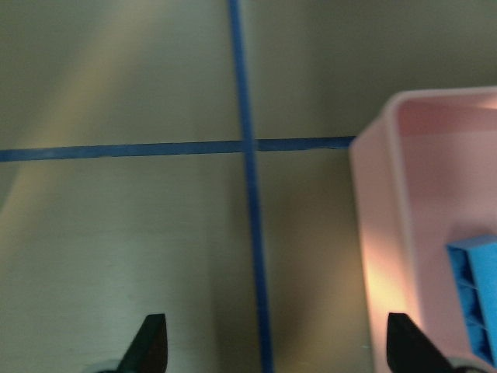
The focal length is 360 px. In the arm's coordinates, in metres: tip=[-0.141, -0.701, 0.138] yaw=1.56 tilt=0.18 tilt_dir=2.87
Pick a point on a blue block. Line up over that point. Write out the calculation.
Blue block: at (474, 256)
Going straight down, the gripper lands at: (259, 266)
Error right in the image ≈ 0.161 m
Error up in the image ≈ 0.010 m
Image right, in the arm's axes = (cos(yaw), sin(yaw)) = (cos(1.56), sin(1.56)) = (0.011, 1.000)
Image up, in the arm's axes = (-sin(yaw), cos(yaw)) = (-1.000, 0.011)
Move = error right × image right + error up × image up = 0.161 × (0.011, 1.000) + 0.010 × (-1.000, 0.011) = (-0.008, 0.161) m
Target = tip + move = (-0.141, -0.701) + (-0.008, 0.161) = (-0.149, -0.540) m
Distance to move = √((-0.008)² + 0.161²) = 0.161 m
Lined up before moving (within 0.02 m)? 0.161 ≥ 0.02, so no
